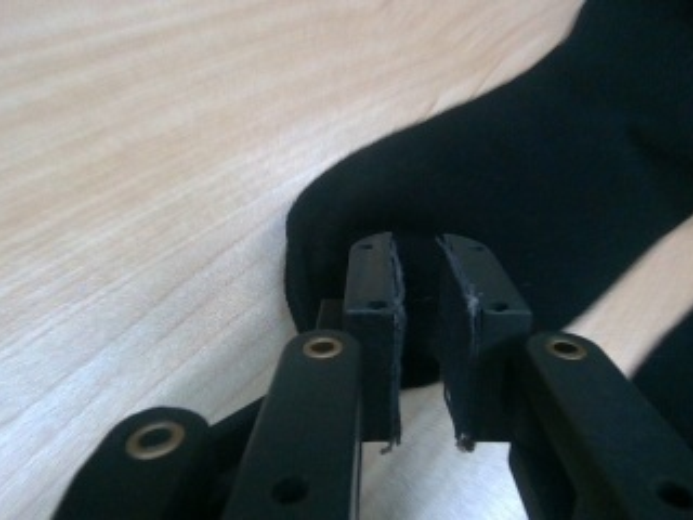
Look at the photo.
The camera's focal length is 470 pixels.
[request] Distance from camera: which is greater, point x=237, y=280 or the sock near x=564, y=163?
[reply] The sock near x=564, y=163 is deeper.
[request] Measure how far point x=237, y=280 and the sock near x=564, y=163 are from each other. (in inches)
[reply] About 4.6 in apart.
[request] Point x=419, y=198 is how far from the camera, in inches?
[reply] Close to 5.1 in.
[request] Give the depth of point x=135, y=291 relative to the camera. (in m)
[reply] About 0.118 m.
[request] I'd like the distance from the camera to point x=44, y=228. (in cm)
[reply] Maybe 12.2 cm.
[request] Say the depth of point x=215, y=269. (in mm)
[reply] Looks like 124 mm.
